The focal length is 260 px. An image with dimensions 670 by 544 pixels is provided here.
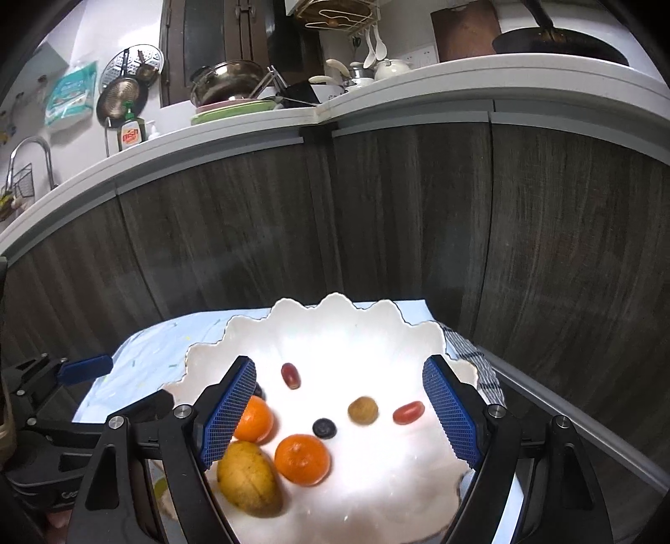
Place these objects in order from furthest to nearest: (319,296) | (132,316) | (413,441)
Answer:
(319,296) > (132,316) > (413,441)

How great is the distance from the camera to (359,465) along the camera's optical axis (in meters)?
0.184

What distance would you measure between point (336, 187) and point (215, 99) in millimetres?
550

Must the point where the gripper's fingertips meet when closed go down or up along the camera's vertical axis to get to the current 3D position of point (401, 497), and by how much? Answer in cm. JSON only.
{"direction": "down", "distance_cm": 12.1}

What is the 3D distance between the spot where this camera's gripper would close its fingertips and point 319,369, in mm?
172

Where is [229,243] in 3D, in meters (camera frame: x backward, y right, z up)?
(-0.491, -0.224, 0.091)

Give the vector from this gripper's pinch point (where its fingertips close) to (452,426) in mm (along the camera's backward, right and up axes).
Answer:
(52, 40, -14)

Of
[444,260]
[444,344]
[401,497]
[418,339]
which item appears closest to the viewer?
[401,497]

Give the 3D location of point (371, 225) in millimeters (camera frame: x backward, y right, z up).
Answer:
(-483, 63, 119)

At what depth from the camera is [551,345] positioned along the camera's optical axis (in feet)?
0.760

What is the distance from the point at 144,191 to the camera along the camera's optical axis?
14.01 inches

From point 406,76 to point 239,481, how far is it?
0.464 metres

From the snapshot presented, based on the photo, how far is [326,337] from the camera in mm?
301

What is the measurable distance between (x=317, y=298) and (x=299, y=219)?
20.9 centimetres

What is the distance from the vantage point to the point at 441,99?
0.239 meters

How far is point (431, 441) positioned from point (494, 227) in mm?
244

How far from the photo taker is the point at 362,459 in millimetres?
190

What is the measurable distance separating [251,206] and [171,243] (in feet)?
0.593

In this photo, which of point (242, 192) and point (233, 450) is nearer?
point (233, 450)

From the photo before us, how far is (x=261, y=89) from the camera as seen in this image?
0.580m

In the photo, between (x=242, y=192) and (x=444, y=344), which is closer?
(x=444, y=344)

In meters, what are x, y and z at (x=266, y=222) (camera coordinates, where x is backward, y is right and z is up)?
(-0.517, -0.152, 0.137)

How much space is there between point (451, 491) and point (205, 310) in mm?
546

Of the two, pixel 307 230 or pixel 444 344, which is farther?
pixel 307 230

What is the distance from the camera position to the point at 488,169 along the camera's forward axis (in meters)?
0.239

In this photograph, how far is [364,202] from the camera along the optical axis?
47.4 cm

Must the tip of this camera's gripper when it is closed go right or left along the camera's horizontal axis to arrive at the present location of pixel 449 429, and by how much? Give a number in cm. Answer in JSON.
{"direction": "right", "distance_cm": 4.0}
